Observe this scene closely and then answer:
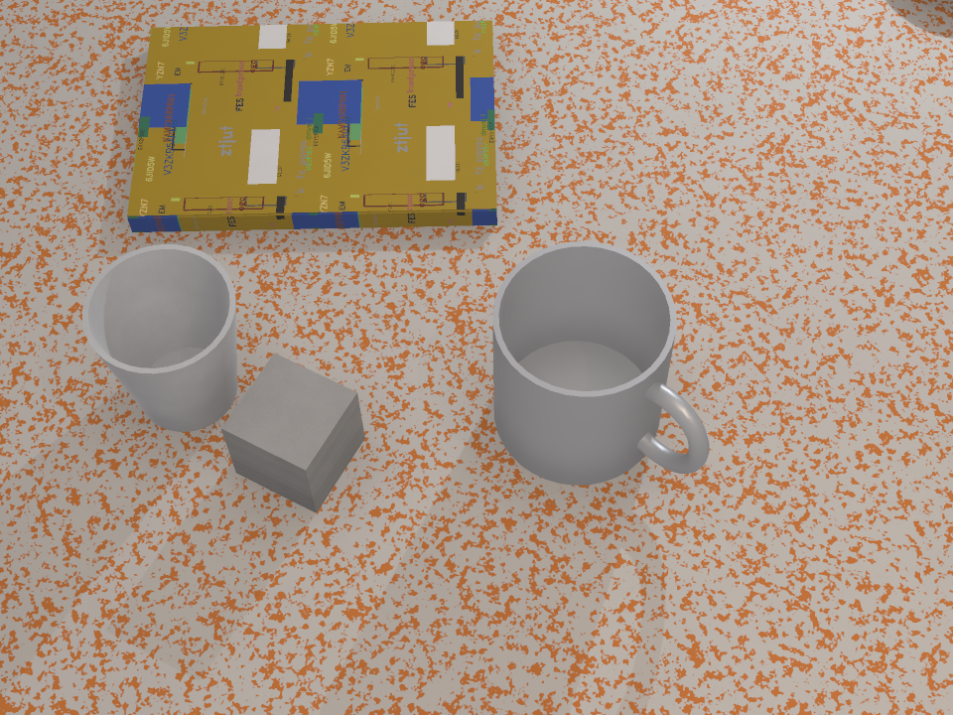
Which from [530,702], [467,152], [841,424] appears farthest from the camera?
[467,152]

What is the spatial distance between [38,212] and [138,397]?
0.17 m

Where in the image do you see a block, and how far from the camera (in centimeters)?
[294, 432], 75.6 centimeters

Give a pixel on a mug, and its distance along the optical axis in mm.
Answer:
(588,345), 831 mm

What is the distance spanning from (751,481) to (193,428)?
0.29 m

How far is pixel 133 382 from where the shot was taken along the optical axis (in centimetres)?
75.4

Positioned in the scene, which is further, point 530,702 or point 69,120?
point 69,120

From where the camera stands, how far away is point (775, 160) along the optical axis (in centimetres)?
89.8

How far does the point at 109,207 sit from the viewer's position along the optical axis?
88.9cm

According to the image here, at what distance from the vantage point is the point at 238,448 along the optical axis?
0.77 m

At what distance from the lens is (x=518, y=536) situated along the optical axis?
0.78 metres

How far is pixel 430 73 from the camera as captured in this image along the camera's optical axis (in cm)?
91.7

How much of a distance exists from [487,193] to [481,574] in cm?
22.7

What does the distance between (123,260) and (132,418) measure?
0.307 ft

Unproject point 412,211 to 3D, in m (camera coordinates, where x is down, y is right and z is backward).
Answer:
(-0.083, -0.036, -0.867)

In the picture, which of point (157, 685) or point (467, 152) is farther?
point (467, 152)

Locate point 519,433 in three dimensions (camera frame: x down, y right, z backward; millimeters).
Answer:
(38, 22, -771)

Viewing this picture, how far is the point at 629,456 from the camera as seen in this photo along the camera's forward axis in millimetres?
782

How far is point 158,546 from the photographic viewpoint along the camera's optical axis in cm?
77.9
